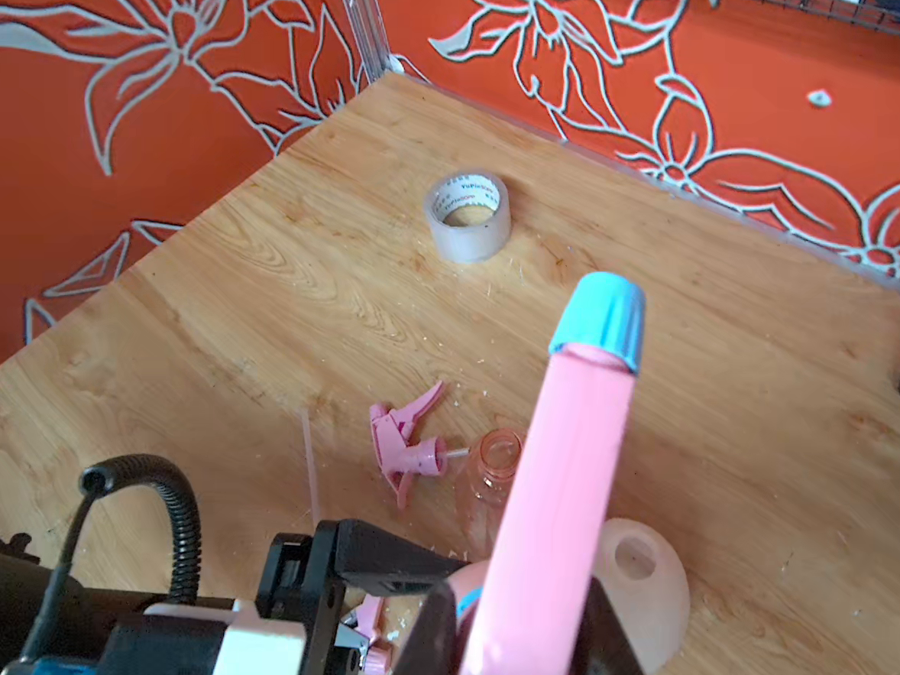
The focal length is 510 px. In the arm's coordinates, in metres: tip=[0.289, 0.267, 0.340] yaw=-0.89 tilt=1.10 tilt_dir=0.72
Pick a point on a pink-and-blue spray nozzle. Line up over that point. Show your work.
Pink-and-blue spray nozzle: pixel (565, 455)
Spot straight below the gripper: (520, 607)
Gap right in the image ≈ 0.008 m
Gap up in the image ≈ 0.015 m
Image right, in the arm's axes = (cos(yaw), sin(yaw)) = (cos(-0.89), sin(-0.89)) = (0.629, -0.777)
Image up, in the arm's axes = (-sin(yaw), cos(yaw)) = (0.777, 0.629)
Move = gap right × image right + gap up × image up = 0.008 × (0.629, -0.777) + 0.015 × (0.777, 0.629) = (0.017, 0.003) m
Target = tip + move = (0.289, 0.267) + (0.017, 0.003) = (0.306, 0.270) m
Length of the move = √(0.017² + 0.003²) = 0.017 m
Lined up already (within 0.02 m)? 0.017 < 0.02, so yes
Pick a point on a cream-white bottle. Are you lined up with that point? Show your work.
Cream-white bottle: pixel (640, 583)
Spot straight below the gripper: (520, 607)
Gap right in the image ≈ 0.047 m
Gap up in the image ≈ 0.039 m
Image right, in the arm's axes = (cos(yaw), sin(yaw)) = (cos(-0.89), sin(-0.89)) = (0.629, -0.777)
Image up, in the arm's axes = (-sin(yaw), cos(yaw)) = (0.777, 0.629)
Move = gap right × image right + gap up × image up = 0.047 × (0.629, -0.777) + 0.039 × (0.777, 0.629) = (0.060, -0.012) m
Target = tip + move = (0.289, 0.267) + (0.060, -0.012) = (0.349, 0.255) m
Length of the move = √(0.060² + (-0.012)²) = 0.061 m
Lined up (within 0.02 m)? 0.061 ≥ 0.02, so no
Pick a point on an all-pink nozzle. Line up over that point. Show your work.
All-pink nozzle: pixel (398, 446)
Spot straight below the gripper: (520, 607)
Gap right in the image ≈ -0.132 m
Gap up in the image ≈ 0.165 m
Image right, in the arm's axes = (cos(yaw), sin(yaw)) = (cos(-0.89), sin(-0.89)) = (0.629, -0.777)
Image up, in the arm's axes = (-sin(yaw), cos(yaw)) = (0.777, 0.629)
Move = gap right × image right + gap up × image up = -0.132 × (0.629, -0.777) + 0.165 × (0.777, 0.629) = (0.045, 0.206) m
Target = tip + move = (0.289, 0.267) + (0.045, 0.206) = (0.334, 0.473) m
Length of the move = √(0.045² + 0.206²) = 0.211 m
Lined up already (within 0.02 m)? 0.211 ≥ 0.02, so no
